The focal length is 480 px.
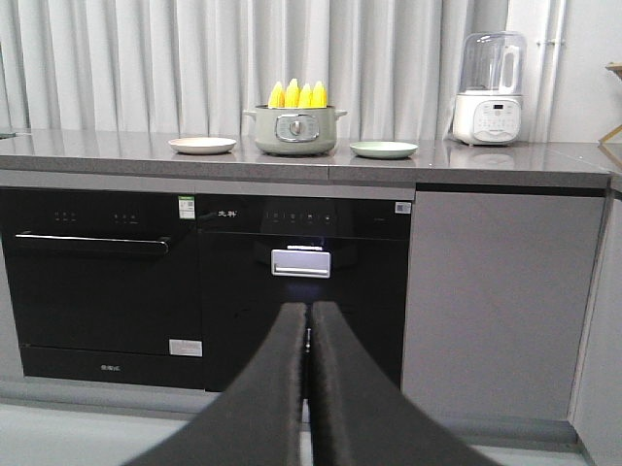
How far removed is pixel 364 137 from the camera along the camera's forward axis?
1.852 meters

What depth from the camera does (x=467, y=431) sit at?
1431 mm

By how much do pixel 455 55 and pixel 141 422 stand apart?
161.6cm

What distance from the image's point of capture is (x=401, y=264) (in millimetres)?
1303

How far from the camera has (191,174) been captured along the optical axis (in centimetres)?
129.0

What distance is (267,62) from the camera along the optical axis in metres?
1.821

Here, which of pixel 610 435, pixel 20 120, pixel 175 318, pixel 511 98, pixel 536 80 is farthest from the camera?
pixel 20 120

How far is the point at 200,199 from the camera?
4.316 ft

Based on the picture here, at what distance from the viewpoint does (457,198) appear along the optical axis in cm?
123.2

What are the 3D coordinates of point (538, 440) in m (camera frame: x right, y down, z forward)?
(0.670, 0.648, 1.414)

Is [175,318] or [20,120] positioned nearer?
[175,318]

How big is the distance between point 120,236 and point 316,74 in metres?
0.910

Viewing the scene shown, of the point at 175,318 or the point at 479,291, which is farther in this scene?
the point at 175,318

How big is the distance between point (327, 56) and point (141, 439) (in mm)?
1409

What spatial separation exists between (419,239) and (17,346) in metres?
1.276

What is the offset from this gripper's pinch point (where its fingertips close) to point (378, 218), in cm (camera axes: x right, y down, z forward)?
(18.4, -2.8, 115.4)

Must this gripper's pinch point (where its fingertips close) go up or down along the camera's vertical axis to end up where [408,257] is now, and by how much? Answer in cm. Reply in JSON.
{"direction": "down", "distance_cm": 7.6}

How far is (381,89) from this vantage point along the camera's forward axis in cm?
177.8

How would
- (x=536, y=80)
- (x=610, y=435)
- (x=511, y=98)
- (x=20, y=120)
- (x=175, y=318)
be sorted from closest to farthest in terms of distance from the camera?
1. (x=610, y=435)
2. (x=175, y=318)
3. (x=511, y=98)
4. (x=536, y=80)
5. (x=20, y=120)

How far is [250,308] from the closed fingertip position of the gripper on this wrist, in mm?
1305

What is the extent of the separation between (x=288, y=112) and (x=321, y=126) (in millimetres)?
102

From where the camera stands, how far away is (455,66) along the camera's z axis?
5.686 ft

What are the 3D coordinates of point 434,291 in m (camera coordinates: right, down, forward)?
(0.342, 0.200, 1.312)

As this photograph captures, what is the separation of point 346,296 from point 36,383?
1.049m

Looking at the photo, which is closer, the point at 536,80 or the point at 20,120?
the point at 536,80

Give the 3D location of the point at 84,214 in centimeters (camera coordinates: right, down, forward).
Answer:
(-63.4, -1.2, 136.8)

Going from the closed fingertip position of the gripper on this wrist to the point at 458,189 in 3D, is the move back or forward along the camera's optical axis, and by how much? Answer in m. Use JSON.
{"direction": "forward", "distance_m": 1.108}
